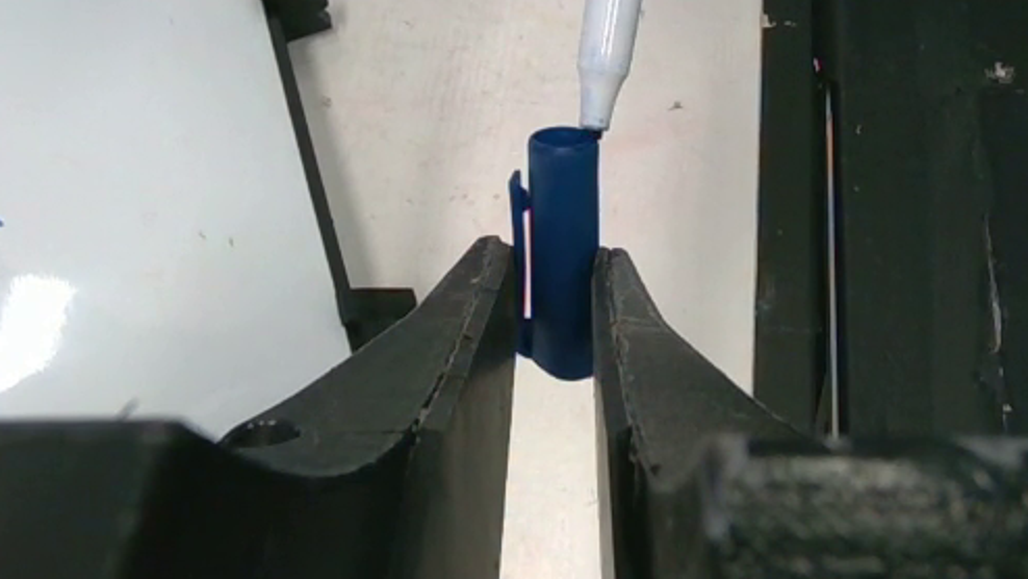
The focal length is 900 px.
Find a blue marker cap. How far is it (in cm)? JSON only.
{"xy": [560, 194], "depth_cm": 13.8}
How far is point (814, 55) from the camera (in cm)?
41.9
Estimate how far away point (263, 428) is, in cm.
7.5
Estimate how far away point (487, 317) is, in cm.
10.8
